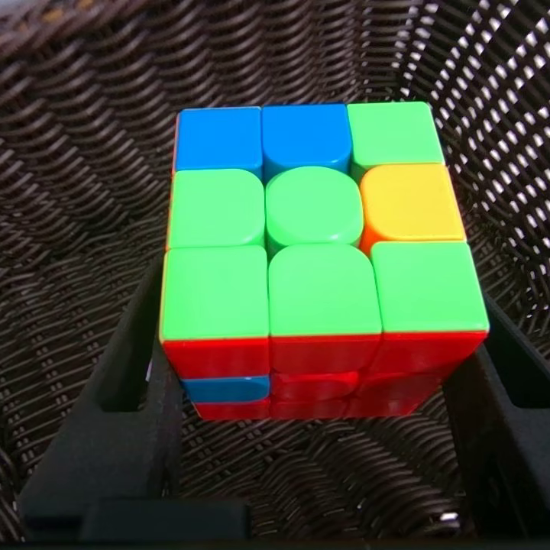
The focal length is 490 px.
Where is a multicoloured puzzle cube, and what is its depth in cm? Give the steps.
Pixel: (323, 319)
Edge pixels: (164, 266), (470, 256)
Apparent size = sqrt((470 - 164)^2 + (266 - 256)^2) = 306 px
Physical size: about 6.0 cm
Distance from the camera = focal length * physical size / apparent size = 490 * 6.0 / 306 = 9.6 cm
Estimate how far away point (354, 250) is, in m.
0.10
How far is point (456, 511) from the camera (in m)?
0.13
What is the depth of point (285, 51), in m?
0.20
